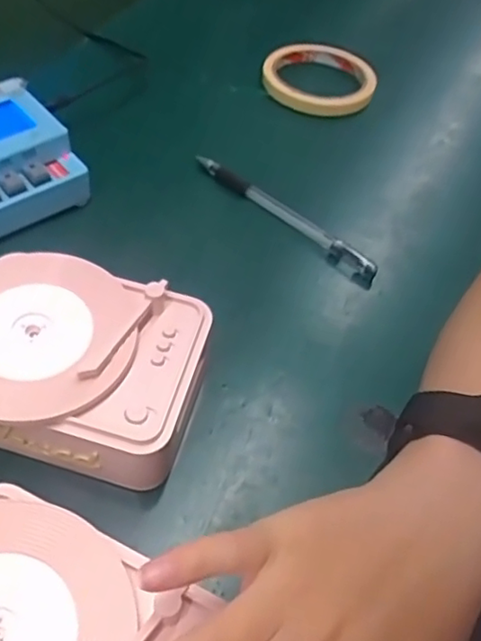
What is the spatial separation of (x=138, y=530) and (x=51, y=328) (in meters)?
0.11

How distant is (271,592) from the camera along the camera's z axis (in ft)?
0.69

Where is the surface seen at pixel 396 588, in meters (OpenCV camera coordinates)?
(0.053, 0.092, 0.213)

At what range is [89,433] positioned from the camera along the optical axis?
0.27 meters

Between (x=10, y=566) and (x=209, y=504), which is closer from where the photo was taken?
(x=10, y=566)

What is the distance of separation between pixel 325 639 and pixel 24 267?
230 mm

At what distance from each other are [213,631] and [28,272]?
0.20 meters

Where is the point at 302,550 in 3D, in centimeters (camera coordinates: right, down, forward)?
(2.2, 8.3, 22.3)

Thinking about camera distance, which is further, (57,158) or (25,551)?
(57,158)

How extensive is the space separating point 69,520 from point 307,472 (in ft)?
0.42

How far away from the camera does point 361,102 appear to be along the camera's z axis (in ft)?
1.72

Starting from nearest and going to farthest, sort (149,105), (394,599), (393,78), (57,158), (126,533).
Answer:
(394,599) → (126,533) → (57,158) → (149,105) → (393,78)

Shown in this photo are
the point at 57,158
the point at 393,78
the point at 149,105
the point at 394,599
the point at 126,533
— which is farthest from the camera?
the point at 393,78

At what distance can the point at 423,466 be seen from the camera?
0.24 meters

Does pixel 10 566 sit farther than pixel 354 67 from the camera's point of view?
No

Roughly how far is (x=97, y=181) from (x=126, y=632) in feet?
1.43

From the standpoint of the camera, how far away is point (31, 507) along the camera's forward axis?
244 mm

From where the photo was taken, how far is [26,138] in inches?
15.67

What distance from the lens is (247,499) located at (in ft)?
1.01

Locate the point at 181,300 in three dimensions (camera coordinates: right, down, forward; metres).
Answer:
(-0.033, -0.010, 0.328)

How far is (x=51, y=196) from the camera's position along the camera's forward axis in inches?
15.63

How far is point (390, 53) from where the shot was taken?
0.97 metres

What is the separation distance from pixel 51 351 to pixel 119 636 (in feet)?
0.44
